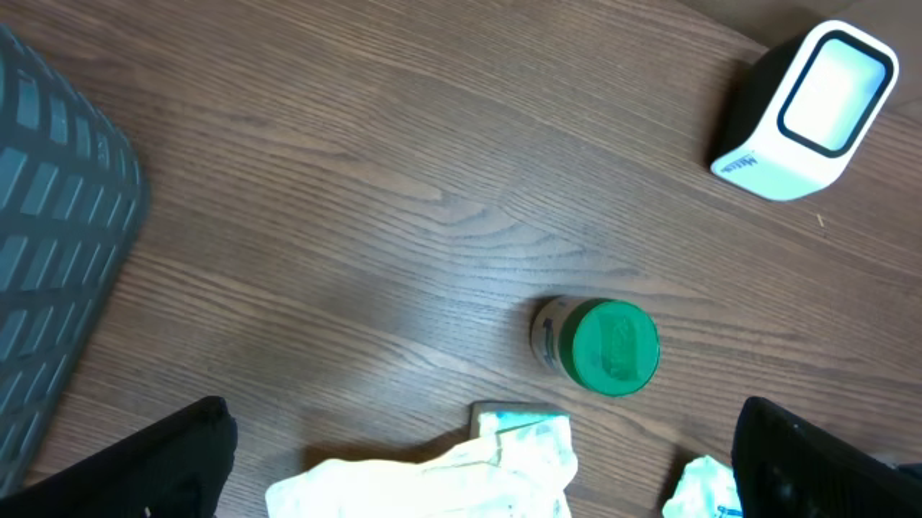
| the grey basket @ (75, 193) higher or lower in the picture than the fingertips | higher |
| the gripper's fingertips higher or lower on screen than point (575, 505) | higher |
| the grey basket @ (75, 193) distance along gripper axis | 149 millimetres |
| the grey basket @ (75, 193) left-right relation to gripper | left |
